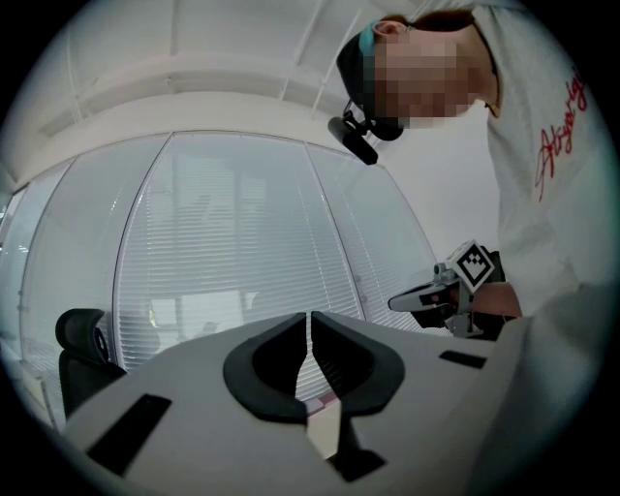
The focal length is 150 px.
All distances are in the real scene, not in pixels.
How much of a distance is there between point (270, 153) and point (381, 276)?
1.115m

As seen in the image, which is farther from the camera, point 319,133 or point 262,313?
point 319,133

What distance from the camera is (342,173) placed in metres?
1.140

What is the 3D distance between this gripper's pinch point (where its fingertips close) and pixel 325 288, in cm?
58.4

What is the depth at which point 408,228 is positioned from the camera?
3.944ft

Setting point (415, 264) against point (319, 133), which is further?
point (319, 133)

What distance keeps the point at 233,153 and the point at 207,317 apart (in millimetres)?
952

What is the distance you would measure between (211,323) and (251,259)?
0.298m

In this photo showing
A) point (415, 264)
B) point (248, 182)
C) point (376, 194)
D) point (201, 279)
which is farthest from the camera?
point (376, 194)

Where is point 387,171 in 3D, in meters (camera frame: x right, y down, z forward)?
(0.965, -0.920, 1.580)

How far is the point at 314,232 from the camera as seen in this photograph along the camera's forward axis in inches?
30.67

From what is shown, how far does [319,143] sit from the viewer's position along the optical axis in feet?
3.973

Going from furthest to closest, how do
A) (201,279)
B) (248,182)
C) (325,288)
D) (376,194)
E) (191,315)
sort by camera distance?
(376,194) → (248,182) → (325,288) → (201,279) → (191,315)

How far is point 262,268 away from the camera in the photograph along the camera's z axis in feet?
1.969

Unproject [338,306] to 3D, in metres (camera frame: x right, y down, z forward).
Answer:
(0.138, 0.288, 0.653)

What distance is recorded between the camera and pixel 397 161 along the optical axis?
158.5 cm

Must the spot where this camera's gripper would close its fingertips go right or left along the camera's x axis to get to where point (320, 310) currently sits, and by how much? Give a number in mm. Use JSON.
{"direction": "right", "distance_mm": 40}

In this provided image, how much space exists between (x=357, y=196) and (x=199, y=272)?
1.121m

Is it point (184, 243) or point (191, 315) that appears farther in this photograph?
point (184, 243)

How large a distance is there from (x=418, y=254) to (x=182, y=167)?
1821mm

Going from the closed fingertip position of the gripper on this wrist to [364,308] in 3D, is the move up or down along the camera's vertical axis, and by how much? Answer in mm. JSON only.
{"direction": "down", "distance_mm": 272}

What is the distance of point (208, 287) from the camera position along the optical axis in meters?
0.488

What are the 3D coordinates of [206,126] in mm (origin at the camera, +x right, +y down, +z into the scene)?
(-805, -940, 812)

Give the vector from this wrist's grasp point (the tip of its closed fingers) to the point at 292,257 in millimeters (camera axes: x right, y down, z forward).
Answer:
(-88, 0, 564)

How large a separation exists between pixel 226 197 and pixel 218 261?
0.339 meters

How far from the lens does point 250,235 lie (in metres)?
0.639

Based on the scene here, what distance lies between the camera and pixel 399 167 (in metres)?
1.560
